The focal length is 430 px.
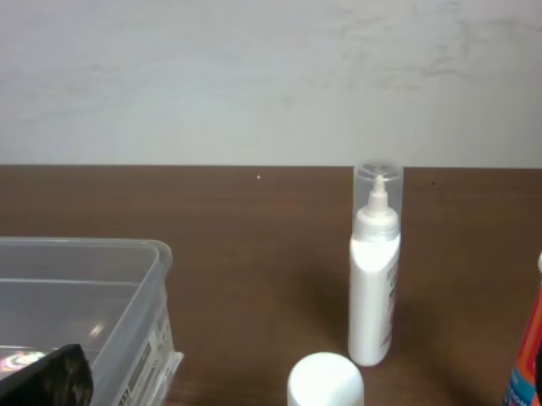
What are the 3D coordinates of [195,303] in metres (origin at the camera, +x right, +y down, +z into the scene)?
(-0.065, 0.088, 0.377)

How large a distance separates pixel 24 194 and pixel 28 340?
0.320 metres

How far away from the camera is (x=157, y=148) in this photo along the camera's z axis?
2.151 ft

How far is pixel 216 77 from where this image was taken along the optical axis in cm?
59.4

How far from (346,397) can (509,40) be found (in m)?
0.522

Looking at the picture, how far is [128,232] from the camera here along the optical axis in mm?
493

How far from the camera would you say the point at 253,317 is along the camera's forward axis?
14.02 inches

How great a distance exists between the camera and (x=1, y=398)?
0.068 metres

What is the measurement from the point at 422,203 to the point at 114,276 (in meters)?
0.361

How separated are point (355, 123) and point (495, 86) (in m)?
0.185

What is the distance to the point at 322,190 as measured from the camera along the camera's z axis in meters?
0.556

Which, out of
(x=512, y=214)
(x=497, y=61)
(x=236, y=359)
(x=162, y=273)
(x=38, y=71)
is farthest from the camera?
(x=38, y=71)

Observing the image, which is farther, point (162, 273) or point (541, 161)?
point (541, 161)

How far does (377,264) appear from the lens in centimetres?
25.8

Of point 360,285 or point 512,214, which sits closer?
point 360,285

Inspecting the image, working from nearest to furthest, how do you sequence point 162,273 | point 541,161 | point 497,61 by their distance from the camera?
point 162,273
point 497,61
point 541,161

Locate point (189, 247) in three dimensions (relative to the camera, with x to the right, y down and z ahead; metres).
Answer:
(-0.086, 0.047, 0.458)

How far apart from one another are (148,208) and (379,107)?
0.332 metres

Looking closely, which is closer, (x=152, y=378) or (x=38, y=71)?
(x=152, y=378)

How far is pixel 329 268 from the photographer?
16.05 inches

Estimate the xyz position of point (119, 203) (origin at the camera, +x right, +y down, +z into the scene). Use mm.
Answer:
(-193, 1, 558)

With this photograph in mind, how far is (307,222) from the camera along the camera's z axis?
0.487 meters

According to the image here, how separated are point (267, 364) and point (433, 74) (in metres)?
0.427
